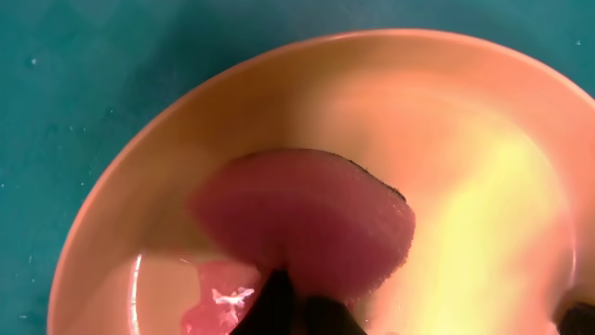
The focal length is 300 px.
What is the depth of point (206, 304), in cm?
10.2
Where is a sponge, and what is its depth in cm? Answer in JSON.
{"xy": [307, 223], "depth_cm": 9.1}
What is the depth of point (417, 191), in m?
0.102
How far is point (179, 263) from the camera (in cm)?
10.0
